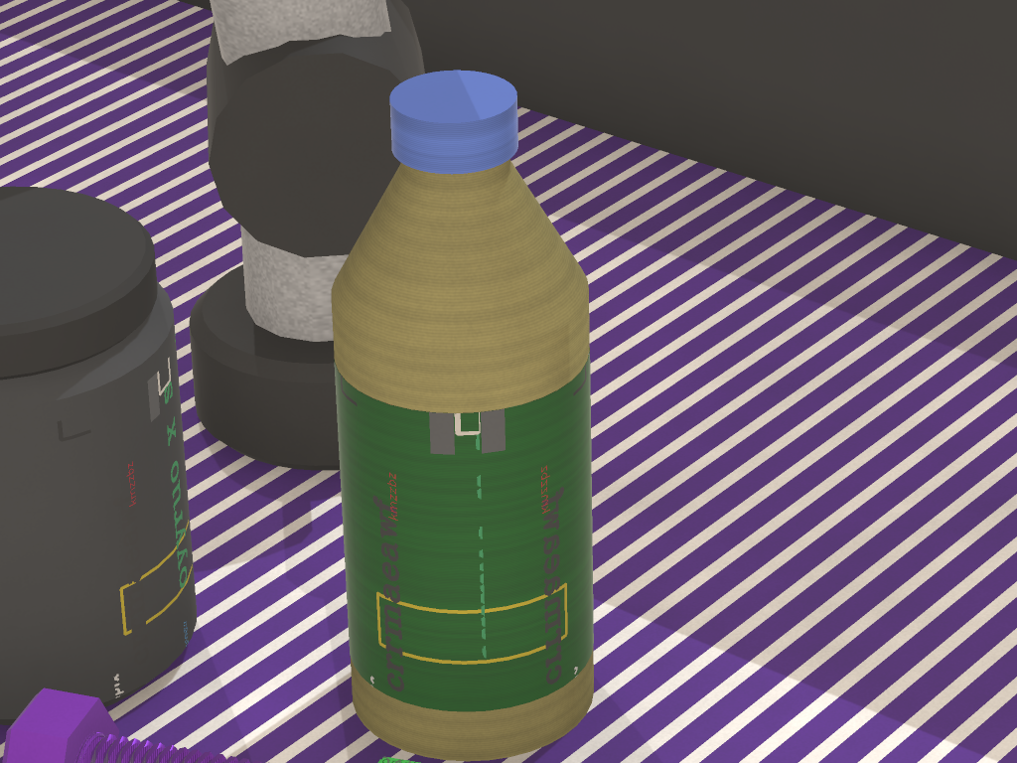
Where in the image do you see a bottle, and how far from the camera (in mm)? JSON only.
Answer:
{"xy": [465, 441], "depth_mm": 832}

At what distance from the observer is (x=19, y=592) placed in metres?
0.869

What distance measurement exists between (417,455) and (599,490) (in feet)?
0.533

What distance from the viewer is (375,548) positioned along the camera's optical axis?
2.811ft

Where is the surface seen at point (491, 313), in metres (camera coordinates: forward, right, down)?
(0.821, -0.004, -0.016)

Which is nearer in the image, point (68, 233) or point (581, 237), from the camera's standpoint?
point (68, 233)

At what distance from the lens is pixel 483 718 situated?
0.871 m

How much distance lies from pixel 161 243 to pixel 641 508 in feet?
0.743

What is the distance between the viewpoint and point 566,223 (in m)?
1.138

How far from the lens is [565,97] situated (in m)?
1.210

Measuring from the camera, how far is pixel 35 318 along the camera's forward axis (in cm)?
84.1

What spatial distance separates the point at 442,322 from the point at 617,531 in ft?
0.549

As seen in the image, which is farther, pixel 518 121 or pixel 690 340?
pixel 518 121

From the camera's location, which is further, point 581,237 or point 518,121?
point 518,121

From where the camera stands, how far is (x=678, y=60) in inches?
46.07

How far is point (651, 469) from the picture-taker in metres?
1.000

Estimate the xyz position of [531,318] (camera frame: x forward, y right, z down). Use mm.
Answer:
(825, 5, -15)

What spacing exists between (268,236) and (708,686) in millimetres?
180
